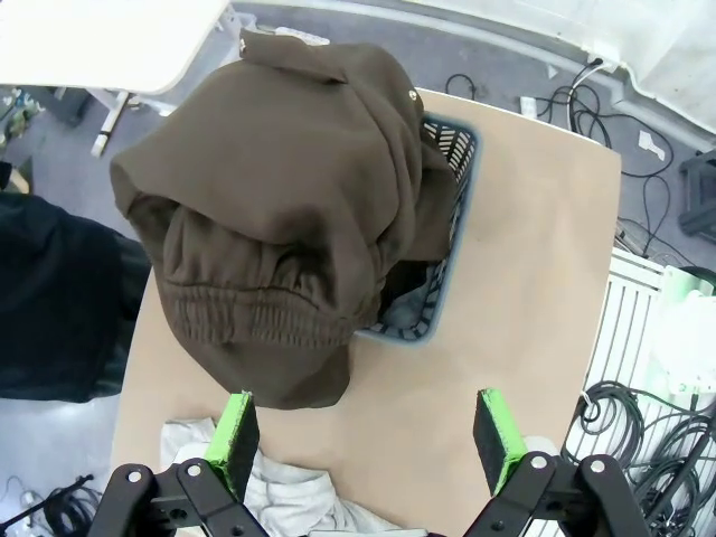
the spot at column 422, row 29 distance from lens:
150.9 centimetres
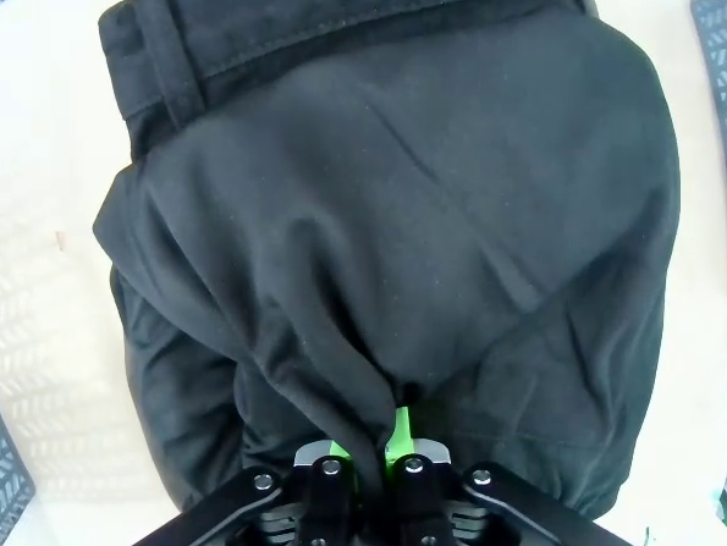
the spot at column 55, row 25 distance from lens:
20.5 centimetres
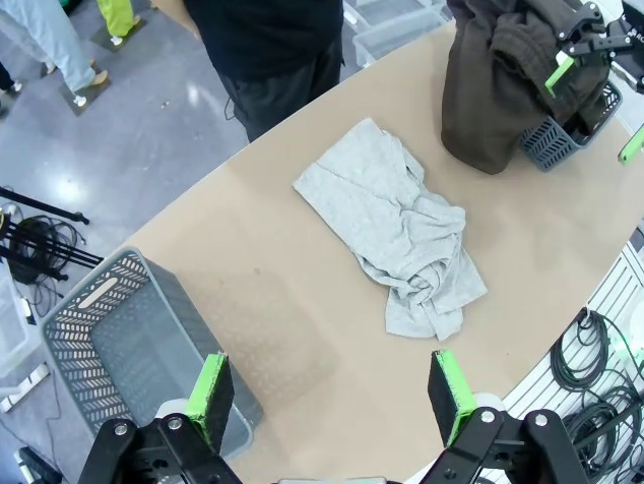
the T-shirt located at column 397, row 226 distance from lens:
53.8 centimetres
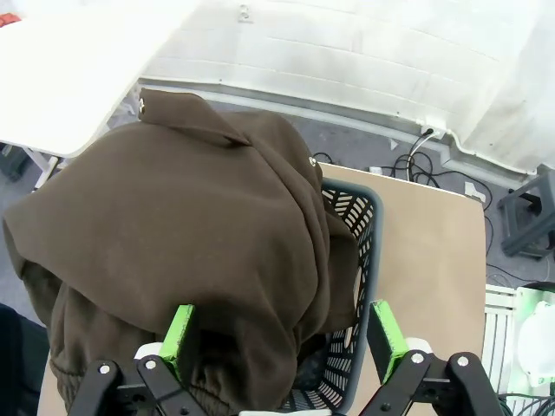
the brown cloth located at column 199, row 225 distance from lens:
15.8 centimetres
